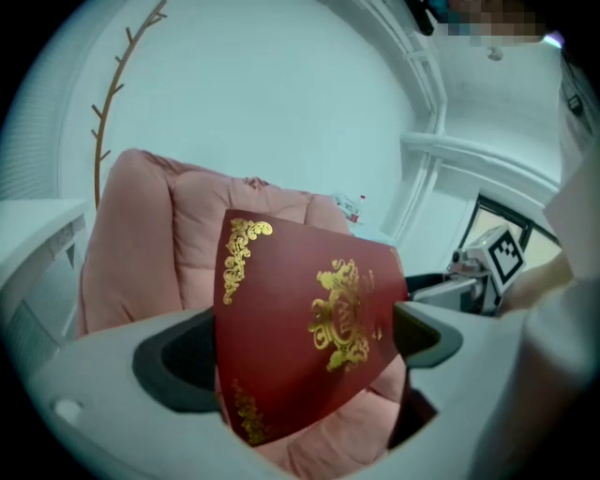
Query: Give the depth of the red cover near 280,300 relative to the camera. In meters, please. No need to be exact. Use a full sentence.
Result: The red cover near 280,300 is at a depth of 0.09 meters.
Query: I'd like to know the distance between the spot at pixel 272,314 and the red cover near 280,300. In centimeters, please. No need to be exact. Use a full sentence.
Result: Measured in 3D, the distance from the spot at pixel 272,314 to the red cover near 280,300 is 1 centimeter.
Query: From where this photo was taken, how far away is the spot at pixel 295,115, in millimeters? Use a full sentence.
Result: Seen from the camera, the spot at pixel 295,115 lies at a depth of 791 millimeters.
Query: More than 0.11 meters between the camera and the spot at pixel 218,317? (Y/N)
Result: N
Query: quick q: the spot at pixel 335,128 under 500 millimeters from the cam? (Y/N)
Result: N
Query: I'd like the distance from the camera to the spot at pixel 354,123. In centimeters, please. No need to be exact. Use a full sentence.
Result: In this image, the depth of the spot at pixel 354,123 is roughly 102 centimeters.
